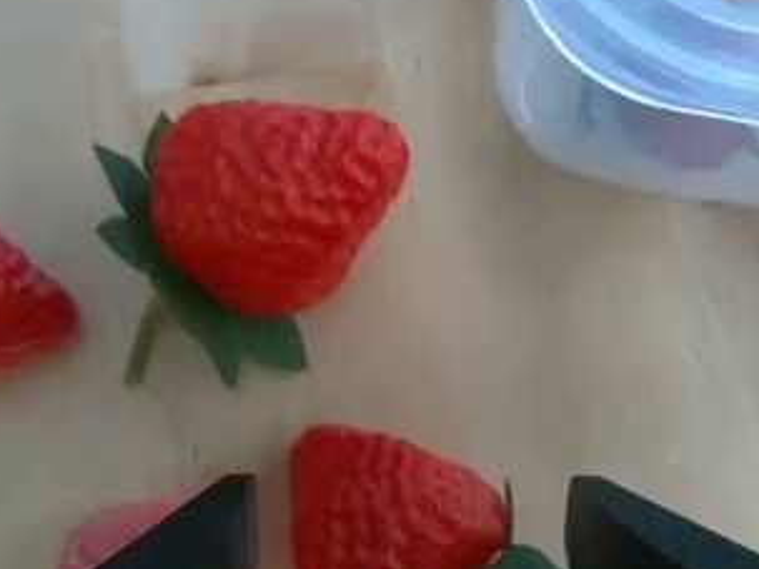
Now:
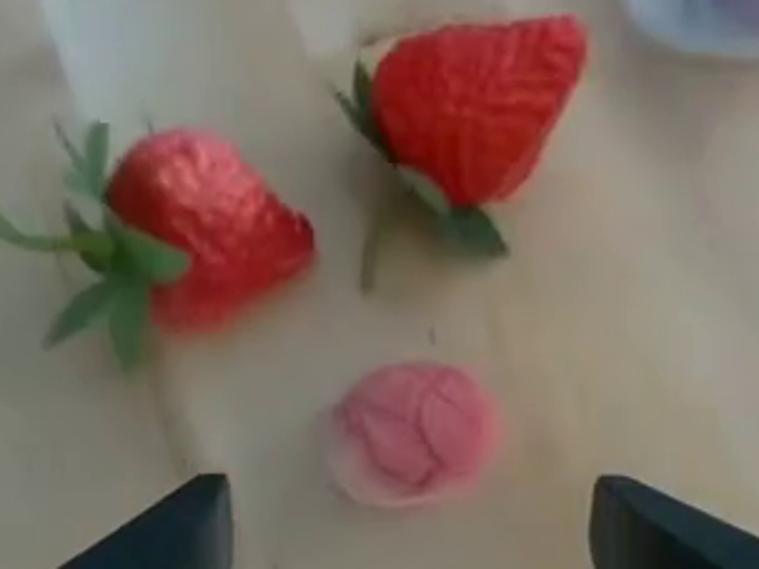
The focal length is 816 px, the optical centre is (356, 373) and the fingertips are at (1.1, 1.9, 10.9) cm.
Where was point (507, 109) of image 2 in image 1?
[290, 224]
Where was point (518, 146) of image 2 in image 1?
[305, 267]
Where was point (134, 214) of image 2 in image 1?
out of view
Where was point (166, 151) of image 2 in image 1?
out of view
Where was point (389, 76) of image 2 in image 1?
[166, 151]
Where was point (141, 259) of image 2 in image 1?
out of view
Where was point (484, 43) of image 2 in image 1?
[275, 138]
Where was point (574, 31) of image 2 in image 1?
[390, 139]
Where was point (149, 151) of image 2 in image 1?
out of view
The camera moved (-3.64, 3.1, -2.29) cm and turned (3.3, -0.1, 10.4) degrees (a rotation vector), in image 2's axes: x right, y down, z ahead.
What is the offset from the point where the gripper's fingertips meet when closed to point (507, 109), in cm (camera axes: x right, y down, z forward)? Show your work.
In image 1: (290, 224)
Lens distortion: small
With the camera's turn undone = (290, 224) rotated by (-3.3, 0.1, -10.4) degrees = (271, 286)
Parallax in x = 271 - 507 = -236 px
Pixels from centre = 271 - 356 = -85 px
Depth = (focal length * move right - pixels from centre * move ahead) / parallax = (816 * (-3.64) - (-85) * (-2.29)) / (-236) = (-2970.24 - 194.65) / (-236) = -3164.89 / (-236) = 13.4 cm
Right of the camera = (x - centre x) * depth / focal length = (507 - 356) * 13.4 / 816 = 2.5 cm
Down from the camera = (y - centre y) * depth / focal length = (109 - 373) * 13.4 / 816 = -4.3 cm
From the fingertips = (right, down, depth) - fingertips = (2.5, -4.3, 13.4) - (1.1, 1.9, 10.9) = (1.4, -6.2, 2.5) cm
Between the fingers? no
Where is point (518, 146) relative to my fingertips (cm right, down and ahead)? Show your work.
In image 1: (305, 267)
Lens distortion: small
With the camera's turn undone = (305, 267) rotated by (-3.3, 0.1, -10.4) degrees = (293, 325)
Parallax in x = 293 - 518 = -225 px
Pixels from centre = 293 - 356 = -63 px
Depth = (focal length * move right - pixels from centre * move ahead) / parallax = (816 * (-3.64) - (-63) * (-2.29)) / (-225) = (-2970.24 - 144.27) / (-225) = -3114.51 / (-225) = 13.8 cm
Right of the camera = (x - centre x) * depth / focal length = (518 - 356) * 13.8 / 816 = 2.7 cm
Down from the camera = (y - centre y) * depth / focal length = (146 - 373) * 13.8 / 816 = -3.8 cm
From the fingertips = (right, down, depth) - fingertips = (2.7, -3.8, 13.8) - (1.1, 1.9, 10.9) = (1.6, -5.7, 2.9) cm
Between the fingers? no
